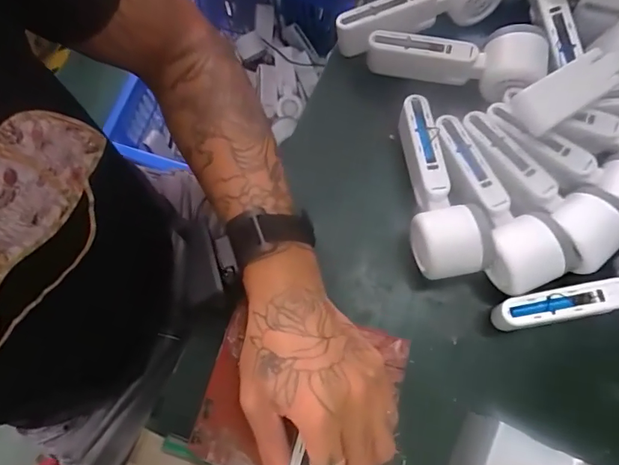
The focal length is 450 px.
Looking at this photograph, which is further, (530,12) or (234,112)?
(530,12)

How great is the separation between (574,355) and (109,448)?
478 millimetres

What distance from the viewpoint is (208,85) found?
0.346 m

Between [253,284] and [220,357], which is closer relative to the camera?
[253,284]

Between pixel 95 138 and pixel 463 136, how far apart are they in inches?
11.75

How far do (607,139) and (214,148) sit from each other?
1.101 feet

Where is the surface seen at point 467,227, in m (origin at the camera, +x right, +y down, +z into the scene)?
(0.126, -0.004, 0.359)

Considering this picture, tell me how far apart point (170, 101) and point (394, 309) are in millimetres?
255

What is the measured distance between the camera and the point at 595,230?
1.224ft

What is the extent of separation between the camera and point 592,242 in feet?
1.238

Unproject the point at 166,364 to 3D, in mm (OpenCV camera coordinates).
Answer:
(-165, 152, 514)

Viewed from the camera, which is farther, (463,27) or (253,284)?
(463,27)

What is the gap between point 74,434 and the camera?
1.626ft

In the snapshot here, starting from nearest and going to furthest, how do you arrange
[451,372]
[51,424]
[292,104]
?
[451,372] → [51,424] → [292,104]

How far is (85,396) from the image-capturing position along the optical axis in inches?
18.69

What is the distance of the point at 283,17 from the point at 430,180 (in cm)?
68.6

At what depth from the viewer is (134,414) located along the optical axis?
500 mm

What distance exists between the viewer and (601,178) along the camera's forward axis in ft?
1.272

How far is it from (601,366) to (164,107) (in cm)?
42.1

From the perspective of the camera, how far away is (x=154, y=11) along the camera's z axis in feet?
1.040

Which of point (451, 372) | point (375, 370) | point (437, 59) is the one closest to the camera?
point (375, 370)

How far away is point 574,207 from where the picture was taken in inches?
14.74

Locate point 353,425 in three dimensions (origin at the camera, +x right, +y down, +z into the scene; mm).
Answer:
(27, 119, 276)
